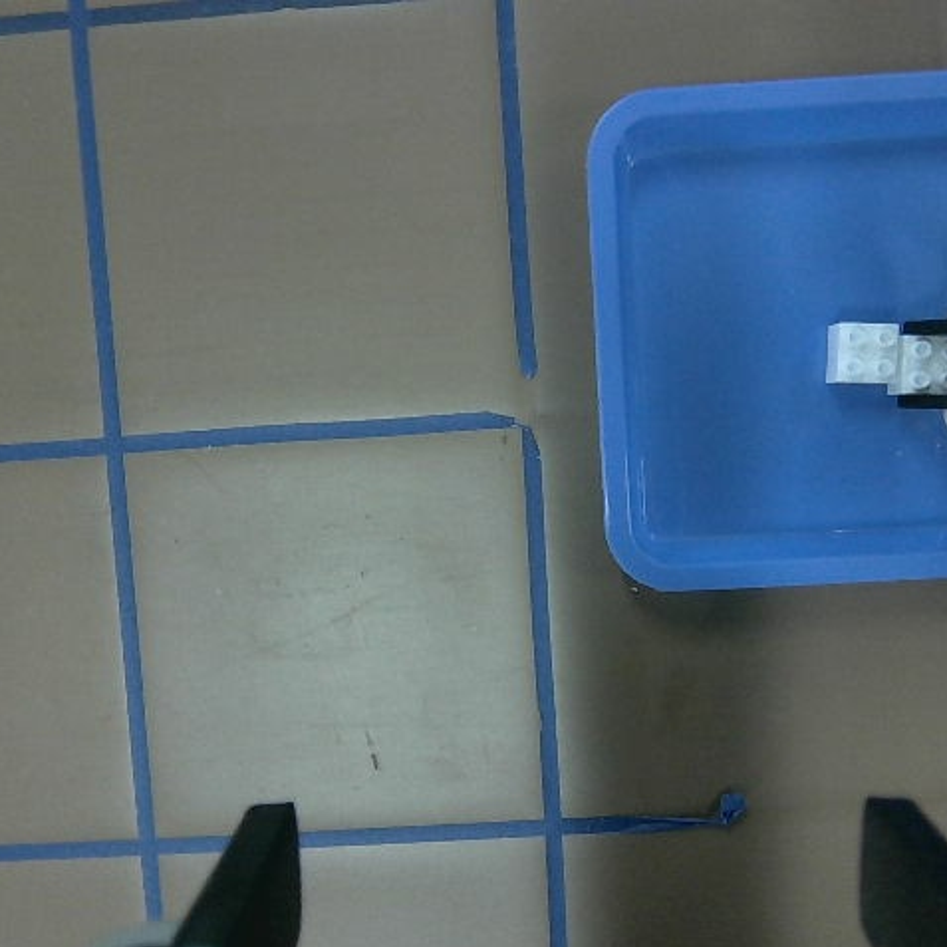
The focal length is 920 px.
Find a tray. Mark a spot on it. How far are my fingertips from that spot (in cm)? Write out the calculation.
Where the fingertips would meet: pixel (584, 810), depth: about 16.0 cm
Tray: pixel (767, 213), depth: about 51.2 cm
Ahead = object depth - fingertip depth = 51.2 - 16.0 = 35.2 cm
Right of the fingertips: about 12.9 cm
Down from the fingertips: about -20.6 cm
Straight-line distance = sqrt(ahead^2 + right^2 + down^2) = sqrt(35.2^2 + 12.9^2 + (-20.6)^2) = 42.8 cm
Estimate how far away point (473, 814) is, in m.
0.54
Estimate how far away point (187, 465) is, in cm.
53.3
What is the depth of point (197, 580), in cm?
53.7
